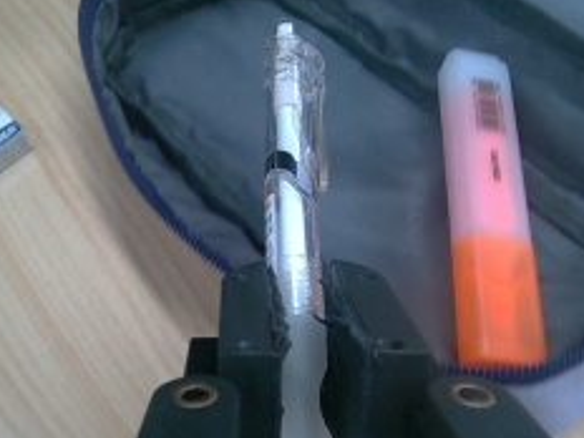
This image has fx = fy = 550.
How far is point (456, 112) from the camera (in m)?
0.193
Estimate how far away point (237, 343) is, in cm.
7.6
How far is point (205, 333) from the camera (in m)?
0.185
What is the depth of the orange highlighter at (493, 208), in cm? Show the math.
Real span ≈ 2.5 cm
Edge pixels: (448, 211), (526, 206)
Apparent span = √((526 − 448)² + (211 − 206)²) = 78 px
Depth = focal length × real span ÷ apparent span = 550 × 2.5 ÷ 78 = 17.6 cm
